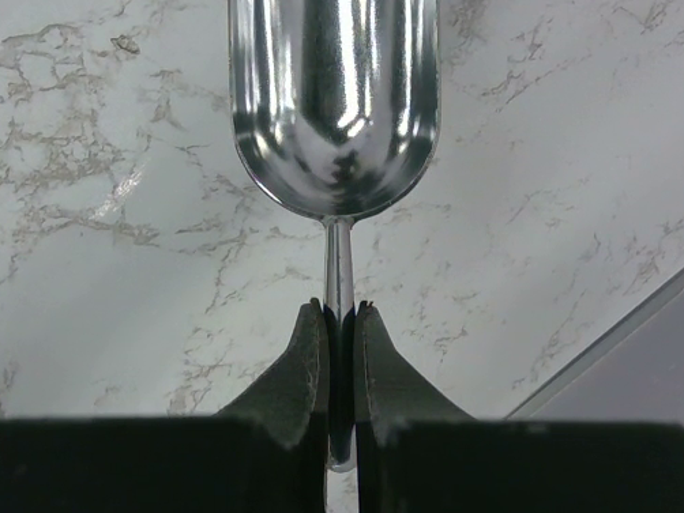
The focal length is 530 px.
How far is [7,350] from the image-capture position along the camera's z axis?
304mm

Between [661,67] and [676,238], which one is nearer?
[661,67]

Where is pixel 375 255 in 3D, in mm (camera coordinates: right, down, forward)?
(21, -1, 328)

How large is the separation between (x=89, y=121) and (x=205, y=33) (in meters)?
0.073

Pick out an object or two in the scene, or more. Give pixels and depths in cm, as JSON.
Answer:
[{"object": "empty shiny silver metal scoop", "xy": [331, 68], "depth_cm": 13.1}]

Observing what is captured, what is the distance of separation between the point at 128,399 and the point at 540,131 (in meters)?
0.302

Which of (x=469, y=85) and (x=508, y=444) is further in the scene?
(x=469, y=85)

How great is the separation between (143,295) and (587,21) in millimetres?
299

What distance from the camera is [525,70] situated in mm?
301

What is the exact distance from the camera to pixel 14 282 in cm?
28.9

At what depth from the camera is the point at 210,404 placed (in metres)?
0.347

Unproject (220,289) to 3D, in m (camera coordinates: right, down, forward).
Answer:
(-0.072, 0.019, 0.316)

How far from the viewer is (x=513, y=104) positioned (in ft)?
1.008

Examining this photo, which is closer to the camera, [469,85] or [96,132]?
[96,132]

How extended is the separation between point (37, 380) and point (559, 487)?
1.138 ft

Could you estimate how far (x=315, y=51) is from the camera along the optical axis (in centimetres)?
13.0

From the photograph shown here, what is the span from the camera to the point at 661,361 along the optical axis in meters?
0.415

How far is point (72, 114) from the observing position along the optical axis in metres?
0.262
